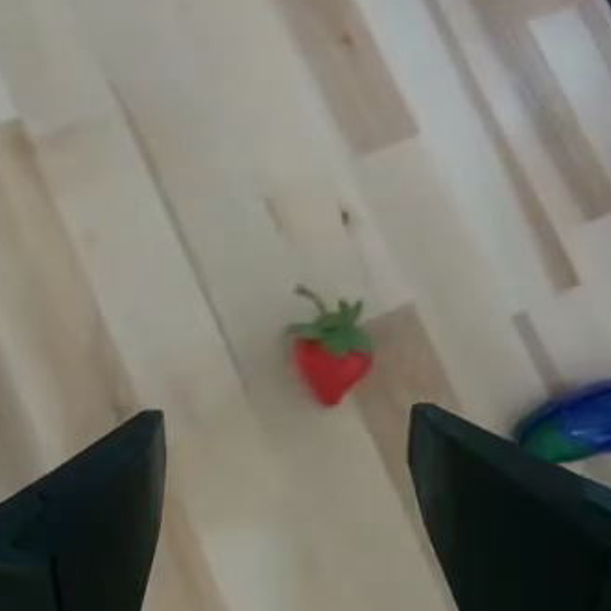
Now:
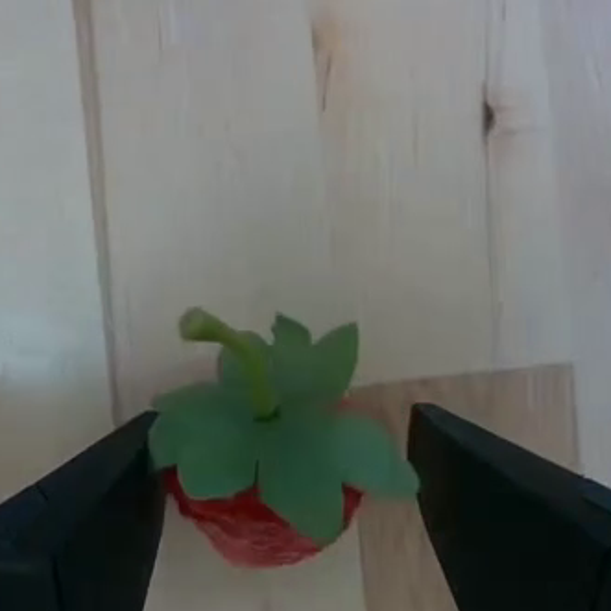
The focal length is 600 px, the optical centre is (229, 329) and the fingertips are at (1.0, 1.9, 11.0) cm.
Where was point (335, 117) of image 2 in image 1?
[285, 232]
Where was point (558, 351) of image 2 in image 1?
[407, 296]
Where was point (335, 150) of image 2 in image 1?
[290, 245]
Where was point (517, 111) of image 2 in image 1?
[355, 211]
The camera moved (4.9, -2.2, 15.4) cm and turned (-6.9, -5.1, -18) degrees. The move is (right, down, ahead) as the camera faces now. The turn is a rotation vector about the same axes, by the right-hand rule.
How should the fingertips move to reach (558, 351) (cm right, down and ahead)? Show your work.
Same point in image 1: (407, 296)
Lens distortion: small
Without the rotation = (407, 296) rotated by (6.9, 5.1, 18) degrees = (481, 290)
Disparity in x = 481 - 558 = -77 px
Pixels from centre = 481 - 229 = 252 px
Depth = (focal length × move right - pixels from centre × move ahead) / disparity = (600 × 4.9 - 252 × 15.4) / (-77) = (2940 - 3880.8) / (-77) = -940.8 / (-77) = 12.2 cm
Right of the camera = (x - centre x) × depth / focal length = (558 - 229) × 12.2 / 600 = 6.7 cm
Down from the camera = (y - centre y) × depth / focal length = (351 - 329) × 12.2 / 600 = 0.4 cm
Offset = (right, down, depth) - fingertips = (6.7, 0.4, 12.2) - (1.0, 1.9, 11.0) = (5.7, -1.5, 1.2) cm
Between the fingers? no
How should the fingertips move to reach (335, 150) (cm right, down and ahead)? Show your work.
Same point in image 1: (290, 245)
Lens distortion: small
Without the rotation = (290, 245) rotated by (6.9, 5.1, 18) degrees = (381, 202)
Disparity in y = 202 - 150 = 52 px
Pixels from centre = 202 - 329 = -127 px
Depth = (focal length × move down - pixels from centre × move ahead) / disparity = (600 × (-2.2) - (-127) × 15.4) / 52 = (-1320 - (-1955.8)) / 52 = 635.8 / 52 = 12.2 cm
Right of the camera = (x - centre x) × depth / focal length = (335 - 229) × 12.2 / 600 = 2.2 cm
Down from the camera = (y - centre y) × depth / focal length = (150 - 329) × 12.2 / 600 = -3.6 cm
Offset = (right, down, depth) - fingertips = (2.2, -3.6, 12.2) - (1.0, 1.9, 11.0) = (1.2, -5.5, 1.2) cm
Between the fingers? no
